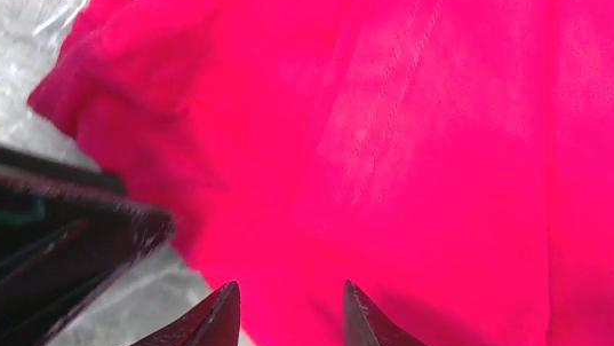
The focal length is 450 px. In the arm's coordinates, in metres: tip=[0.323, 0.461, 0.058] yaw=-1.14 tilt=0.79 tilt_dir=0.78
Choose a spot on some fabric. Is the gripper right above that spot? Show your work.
Fabric: pixel (427, 134)
Where the gripper would land: (318, 274)
Gap right in the picture ≈ 0.039 m
Gap up in the picture ≈ 0.054 m
Picture right, in the arm's axes = (cos(yaw), sin(yaw)) = (cos(-1.14), sin(-1.14)) = (0.418, -0.909)
Picture up, in the arm's axes = (-sin(yaw), cos(yaw)) = (0.909, 0.418)
Move = gap right * picture right + gap up * picture up = 0.039 * (0.418, -0.909) + 0.054 * (0.909, 0.418) = (0.065, -0.013) m
Target = tip + move = (0.323, 0.461) + (0.065, -0.013) = (0.388, 0.448) m
Length of the move = sqrt(0.065^2 + (-0.013)^2) = 0.066 m
Lined up (within 0.02 m)? 0.066 >= 0.02, so no
